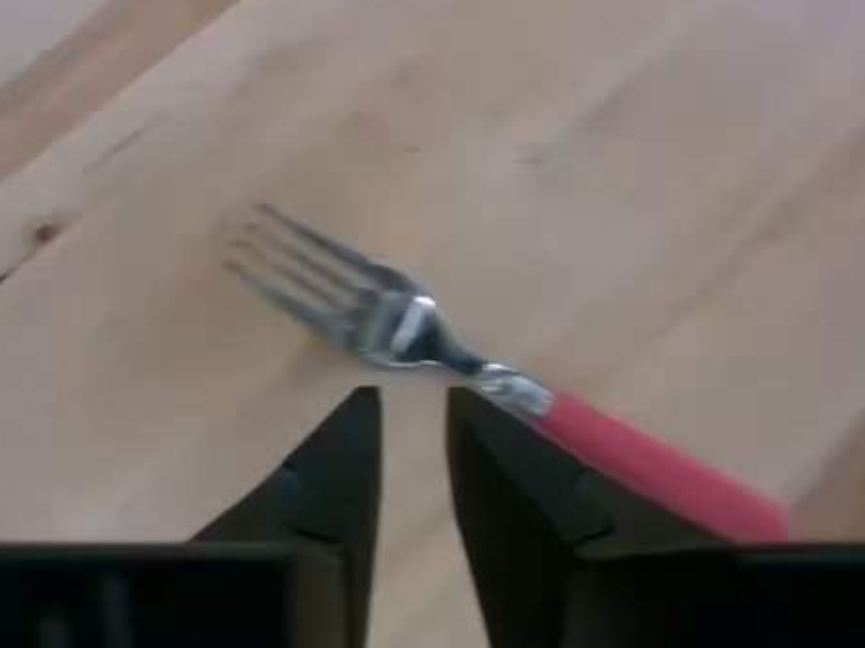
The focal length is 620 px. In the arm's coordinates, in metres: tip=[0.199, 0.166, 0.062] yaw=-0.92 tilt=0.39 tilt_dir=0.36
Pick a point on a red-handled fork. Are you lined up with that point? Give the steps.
Red-handled fork: at (344, 292)
Going straight down, the gripper lands at: (371, 380)
Offset right in the image ~ -0.008 m
Offset up in the image ~ 0.025 m
Image right, in the arm's axes = (cos(yaw), sin(yaw)) = (cos(-0.92), sin(-0.92)) = (0.606, -0.796)
Image up, in the arm's axes = (-sin(yaw), cos(yaw)) = (0.796, 0.606)
Move = offset right * image right + offset up * image up = -0.008 * (0.606, -0.796) + 0.025 * (0.796, 0.606) = (0.015, 0.022) m
New position = tip + move = (0.199, 0.166) + (0.015, 0.022) = (0.214, 0.188) m
Length of the move = sqrt(0.015**2 + 0.022**2) = 0.027 m
Lined up (within 0.02 m)? 0.027 >= 0.02, so no
